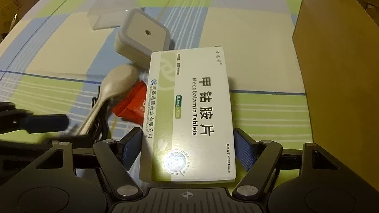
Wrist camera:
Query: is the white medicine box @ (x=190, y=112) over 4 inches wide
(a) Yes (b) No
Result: (b) No
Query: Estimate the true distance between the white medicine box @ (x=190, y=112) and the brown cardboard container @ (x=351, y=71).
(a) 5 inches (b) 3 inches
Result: (a) 5 inches
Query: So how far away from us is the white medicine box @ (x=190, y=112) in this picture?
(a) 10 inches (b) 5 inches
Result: (b) 5 inches
